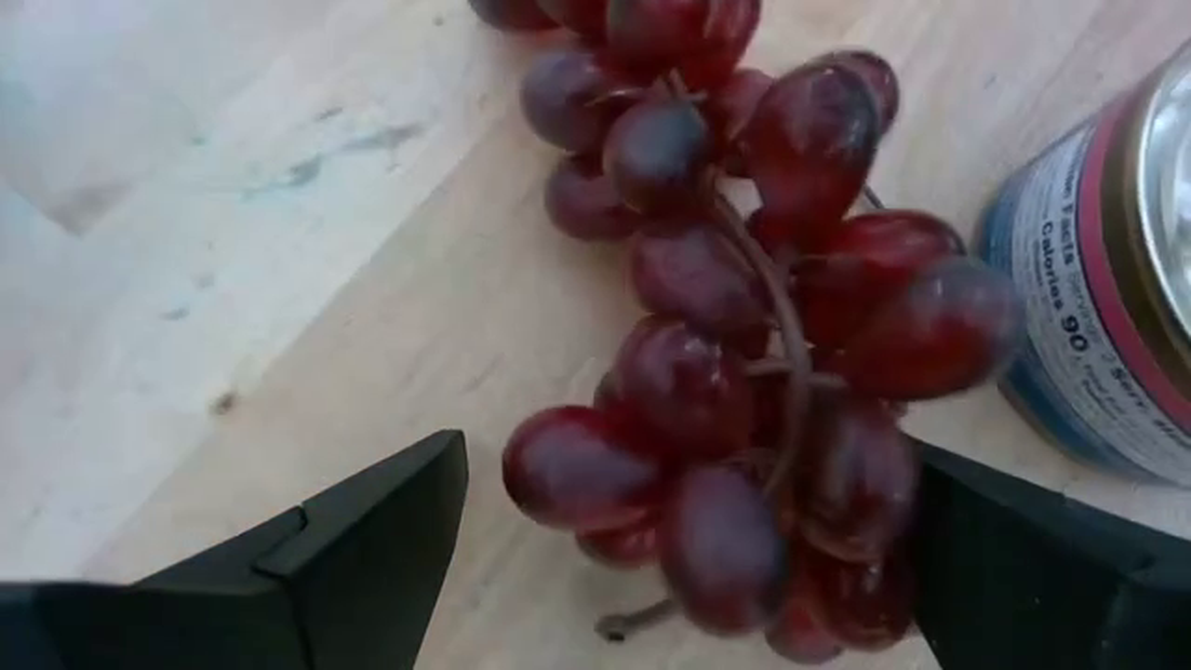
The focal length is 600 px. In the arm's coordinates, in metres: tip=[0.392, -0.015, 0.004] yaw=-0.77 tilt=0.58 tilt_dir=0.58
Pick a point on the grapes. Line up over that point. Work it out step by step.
Grapes: pixel (747, 410)
Where the gripper would land: (656, 446)
Offset right in the picture ≈ 0.009 m
Offset up in the picture ≈ 0.004 m
Picture right, in the arm's axes = (cos(yaw), sin(yaw)) = (cos(-0.77), sin(-0.77)) = (0.718, -0.696)
Picture up, in the arm's axes = (-sin(yaw), cos(yaw)) = (0.696, 0.718)
Move = offset right × picture right + offset up × picture up = 0.009 × (0.718, -0.696) + 0.004 × (0.696, 0.718) = (0.009, -0.003) m
Target = tip + move = (0.392, -0.015) + (0.009, -0.003) = (0.401, -0.018) m
Distance to move = √(0.009² + (-0.003)²) = 0.009 m
Lined up before moving (within 0.02 m)? 0.009 < 0.02, so yes
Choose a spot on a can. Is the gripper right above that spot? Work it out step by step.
Can: pixel (1108, 280)
Where the gripper would land: (656, 446)
Offset right in the picture ≈ 0.071 m
Offset up in the picture ≈ 0.026 m
Picture right, in the arm's axes = (cos(yaw), sin(yaw)) = (cos(-0.77), sin(-0.77)) = (0.718, -0.696)
Picture up, in the arm's axes = (-sin(yaw), cos(yaw)) = (0.696, 0.718)
Move = offset right × picture right + offset up × picture up = 0.071 × (0.718, -0.696) + 0.026 × (0.696, 0.718) = (0.069, -0.031) m
Target = tip + move = (0.392, -0.015) + (0.069, -0.031) = (0.461, -0.046) m
Distance to move = √(0.069² + (-0.031)²) = 0.076 m
Lined up (within 0.02 m)? 0.076 ≥ 0.02, so no
